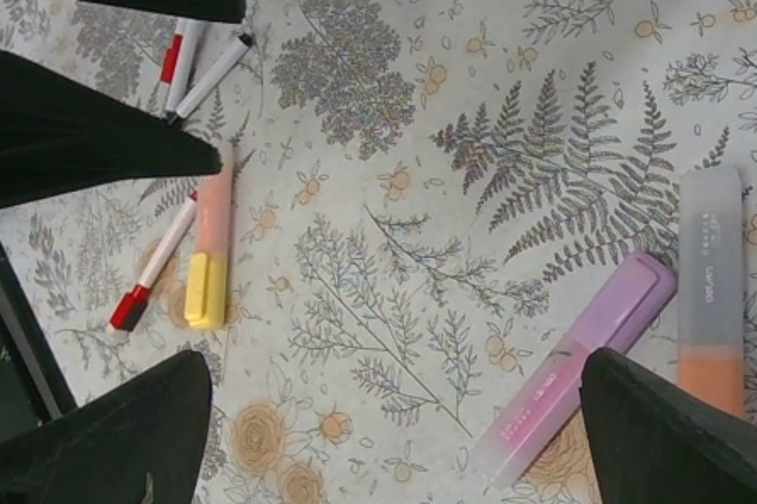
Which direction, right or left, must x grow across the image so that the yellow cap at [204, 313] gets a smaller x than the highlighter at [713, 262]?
right
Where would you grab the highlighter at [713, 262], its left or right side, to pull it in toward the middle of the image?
left
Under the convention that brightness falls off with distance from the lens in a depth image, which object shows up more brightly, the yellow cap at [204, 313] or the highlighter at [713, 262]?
the highlighter
